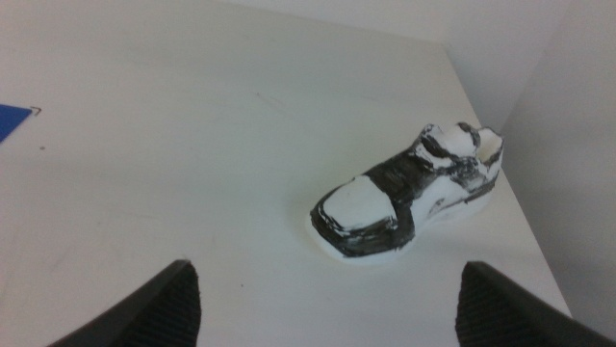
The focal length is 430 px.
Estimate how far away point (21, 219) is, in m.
0.269
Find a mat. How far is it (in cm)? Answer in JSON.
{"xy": [14, 119], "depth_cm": 34.4}
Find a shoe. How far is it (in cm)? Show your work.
Position in the image: (409, 194)
Opposite edges: (390, 158), (433, 221)
Size in the image = √((433 - 390)² + (221 - 158)²) = 76 px
True size ≈ 5.4 cm
Depth = focal length × true size / size in the image = 430 × 5.4 / 76 = 30.6 cm
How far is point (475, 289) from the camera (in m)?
0.106
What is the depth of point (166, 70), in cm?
44.6
